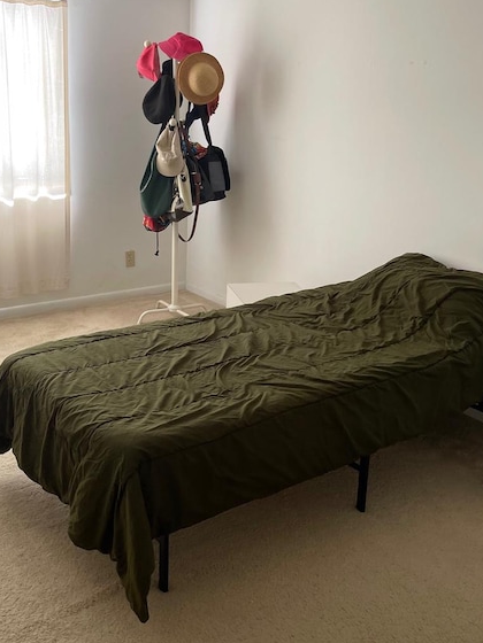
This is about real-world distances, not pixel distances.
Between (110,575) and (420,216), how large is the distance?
220 cm

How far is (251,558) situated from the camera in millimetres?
2528

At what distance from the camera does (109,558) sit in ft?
7.97

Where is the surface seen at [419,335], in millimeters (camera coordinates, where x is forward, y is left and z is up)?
(3133, -735, -58)

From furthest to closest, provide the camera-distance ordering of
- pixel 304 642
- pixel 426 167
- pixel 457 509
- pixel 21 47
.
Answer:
pixel 21 47, pixel 426 167, pixel 457 509, pixel 304 642

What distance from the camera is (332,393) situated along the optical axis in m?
2.61

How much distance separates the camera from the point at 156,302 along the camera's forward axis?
5.12 m

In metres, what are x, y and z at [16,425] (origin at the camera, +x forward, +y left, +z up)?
(2.69, 0.80, -0.37)

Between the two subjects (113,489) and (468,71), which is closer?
(113,489)

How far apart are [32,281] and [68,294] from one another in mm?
300

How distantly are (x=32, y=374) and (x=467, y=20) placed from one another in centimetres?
238

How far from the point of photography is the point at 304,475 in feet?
8.20

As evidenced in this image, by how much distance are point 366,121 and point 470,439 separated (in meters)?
1.66

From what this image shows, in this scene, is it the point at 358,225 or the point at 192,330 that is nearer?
the point at 192,330

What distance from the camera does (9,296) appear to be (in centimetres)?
472

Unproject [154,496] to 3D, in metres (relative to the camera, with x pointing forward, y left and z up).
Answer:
(2.18, 0.25, -0.50)

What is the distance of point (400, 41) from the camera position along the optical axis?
356cm

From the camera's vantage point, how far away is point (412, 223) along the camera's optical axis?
3687 mm

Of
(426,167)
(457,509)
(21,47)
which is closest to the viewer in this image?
(457,509)

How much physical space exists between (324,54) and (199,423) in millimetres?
2479

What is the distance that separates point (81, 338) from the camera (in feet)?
10.1

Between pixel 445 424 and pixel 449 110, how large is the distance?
1.44 metres

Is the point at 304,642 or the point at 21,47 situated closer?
the point at 304,642
